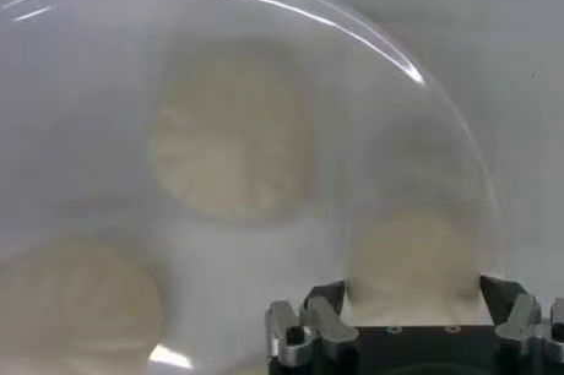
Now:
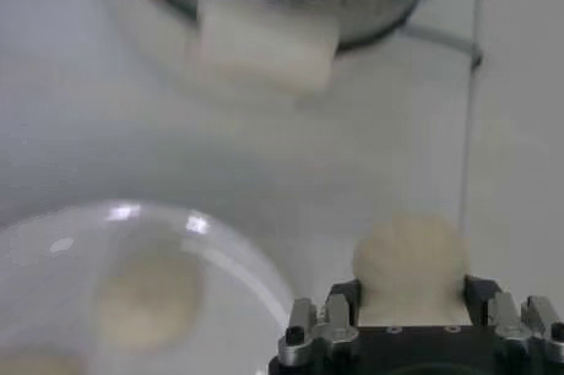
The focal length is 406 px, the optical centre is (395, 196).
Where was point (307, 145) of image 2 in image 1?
out of view
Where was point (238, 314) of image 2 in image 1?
[373, 177]
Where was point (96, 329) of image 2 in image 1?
[163, 218]
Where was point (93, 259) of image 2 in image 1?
[128, 104]
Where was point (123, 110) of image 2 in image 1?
out of view
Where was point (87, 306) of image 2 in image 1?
[141, 184]
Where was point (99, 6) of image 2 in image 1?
out of view
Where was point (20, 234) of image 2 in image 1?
out of view
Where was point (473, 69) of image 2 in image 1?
out of view
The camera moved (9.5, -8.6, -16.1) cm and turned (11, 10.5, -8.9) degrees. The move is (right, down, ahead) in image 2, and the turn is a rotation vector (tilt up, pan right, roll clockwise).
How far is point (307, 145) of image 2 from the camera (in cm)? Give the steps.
In image 1: out of view, so can't triangulate
Depth by eye ≈ 44.8 cm
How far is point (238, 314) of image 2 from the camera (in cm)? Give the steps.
In image 1: (373, 177)
Lens distortion: small
Without the rotation = (373, 177) rotated by (-11, -10.5, 8.9) degrees = (293, 247)
Parallax in y = 247 - 314 = -67 px
Pixels from centre = 247 - 196 = 51 px
Depth = (focal length · move down - pixels from centre · move ahead) / parallax = (406 · (-8.6) - 51 · (-16.1)) / (-67) = (-3491.6 - (-821.1)) / (-67) = -2670.5 / (-67) = 39.9 cm
